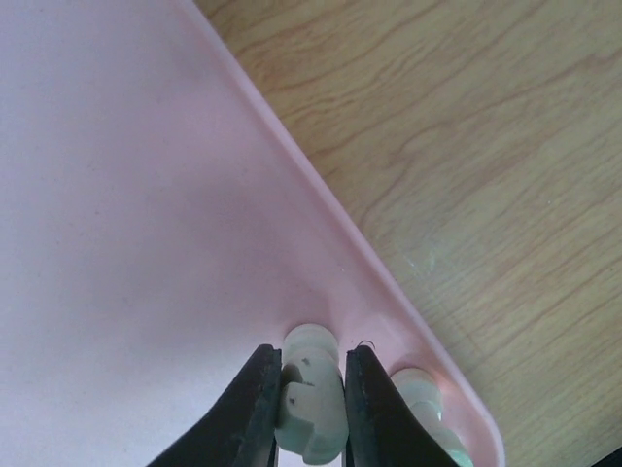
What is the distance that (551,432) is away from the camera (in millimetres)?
125

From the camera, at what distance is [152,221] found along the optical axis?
0.10 m

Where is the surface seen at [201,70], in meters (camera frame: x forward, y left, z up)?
(0.097, 0.028, 0.042)

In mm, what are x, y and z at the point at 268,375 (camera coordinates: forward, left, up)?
(75, 8, -28)

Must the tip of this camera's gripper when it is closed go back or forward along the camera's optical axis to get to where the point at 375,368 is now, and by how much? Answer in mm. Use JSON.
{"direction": "back", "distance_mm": 19}

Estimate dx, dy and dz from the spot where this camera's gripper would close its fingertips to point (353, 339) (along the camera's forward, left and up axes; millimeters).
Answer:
(18, -11, 2)

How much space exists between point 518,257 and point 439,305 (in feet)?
0.09

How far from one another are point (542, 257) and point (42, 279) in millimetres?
145

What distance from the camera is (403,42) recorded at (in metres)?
0.10

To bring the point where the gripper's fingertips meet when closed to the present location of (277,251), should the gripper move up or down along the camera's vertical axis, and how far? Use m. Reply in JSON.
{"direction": "up", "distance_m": 0.029}

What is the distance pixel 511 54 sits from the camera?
0.10 metres

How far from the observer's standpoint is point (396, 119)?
0.344ft

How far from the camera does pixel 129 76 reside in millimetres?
97

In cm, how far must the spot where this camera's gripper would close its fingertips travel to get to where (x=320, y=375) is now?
0.7

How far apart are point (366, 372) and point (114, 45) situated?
0.10 meters

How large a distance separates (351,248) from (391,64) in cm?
5.1

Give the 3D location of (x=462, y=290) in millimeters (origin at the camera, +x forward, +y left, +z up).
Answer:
(115, -46, -17)

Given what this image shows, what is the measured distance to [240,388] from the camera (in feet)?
0.22

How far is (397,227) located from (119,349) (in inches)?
3.46

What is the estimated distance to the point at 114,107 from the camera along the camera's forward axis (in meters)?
0.10

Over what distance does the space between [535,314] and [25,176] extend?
0.498ft

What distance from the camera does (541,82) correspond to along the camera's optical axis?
0.10 metres
